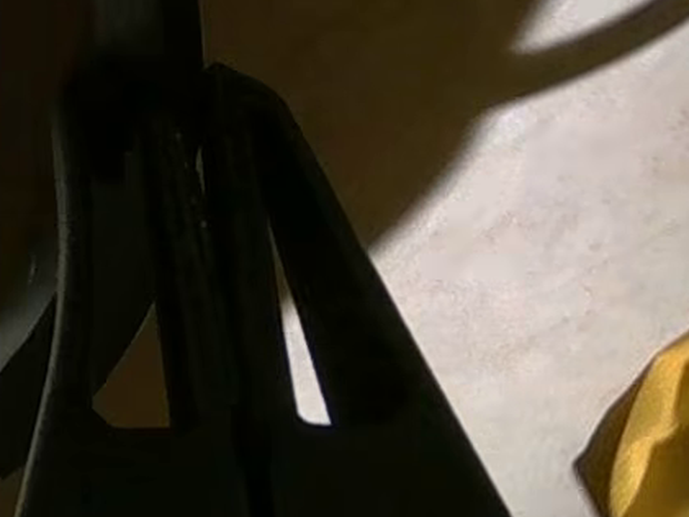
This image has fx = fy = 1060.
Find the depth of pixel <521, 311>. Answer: about 23.4 cm
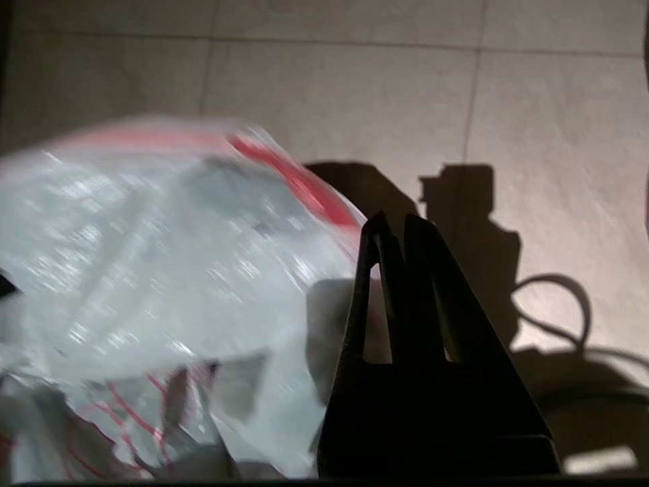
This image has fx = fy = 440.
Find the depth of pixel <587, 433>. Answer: about 38.1 cm
